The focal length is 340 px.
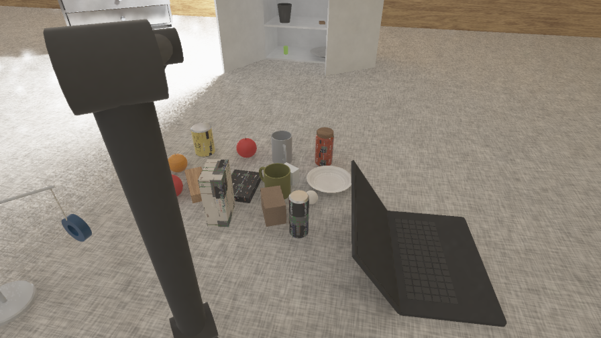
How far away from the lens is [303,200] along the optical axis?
85.7 centimetres

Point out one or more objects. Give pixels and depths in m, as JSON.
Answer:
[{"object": "block", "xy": [194, 184], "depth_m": 1.077}, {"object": "mug", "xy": [282, 147], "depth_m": 1.177}, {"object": "box", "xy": [245, 184], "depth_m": 1.092}]

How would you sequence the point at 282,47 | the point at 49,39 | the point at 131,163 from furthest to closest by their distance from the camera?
the point at 282,47 → the point at 131,163 → the point at 49,39

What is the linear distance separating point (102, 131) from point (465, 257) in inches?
34.12

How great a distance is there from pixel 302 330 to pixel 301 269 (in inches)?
6.21

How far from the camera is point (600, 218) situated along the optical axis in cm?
100.5

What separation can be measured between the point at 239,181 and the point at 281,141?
7.86 inches

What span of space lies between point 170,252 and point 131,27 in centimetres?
25.2

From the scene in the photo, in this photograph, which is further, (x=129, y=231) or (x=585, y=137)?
(x=585, y=137)

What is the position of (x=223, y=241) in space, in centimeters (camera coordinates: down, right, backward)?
(19.7, -21.1, -92.0)

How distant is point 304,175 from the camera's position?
1.172 metres

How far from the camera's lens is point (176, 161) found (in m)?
1.144

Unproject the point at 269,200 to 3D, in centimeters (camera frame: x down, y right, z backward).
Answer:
(8.8, -8.6, -95.5)

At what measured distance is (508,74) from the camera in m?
2.041

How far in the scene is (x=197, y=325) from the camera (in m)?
0.543

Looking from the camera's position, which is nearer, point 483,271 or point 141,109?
point 141,109

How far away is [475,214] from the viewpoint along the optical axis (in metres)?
1.013

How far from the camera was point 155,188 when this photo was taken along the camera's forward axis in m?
0.324
